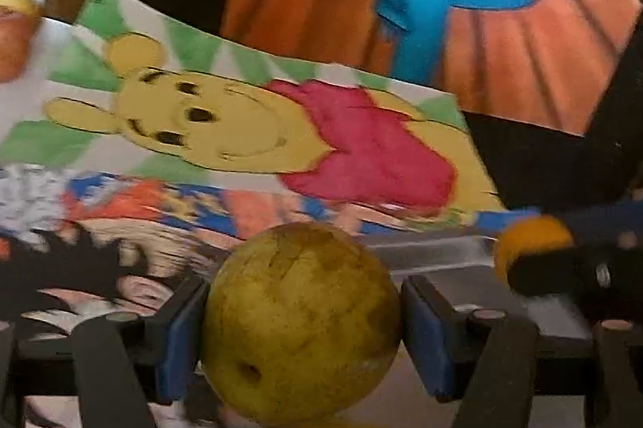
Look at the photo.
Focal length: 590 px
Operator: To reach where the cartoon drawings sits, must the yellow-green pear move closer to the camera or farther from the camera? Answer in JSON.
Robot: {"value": "farther"}
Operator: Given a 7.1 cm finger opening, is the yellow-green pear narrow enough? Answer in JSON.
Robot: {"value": true}
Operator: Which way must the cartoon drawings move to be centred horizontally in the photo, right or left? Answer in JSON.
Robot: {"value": "right"}
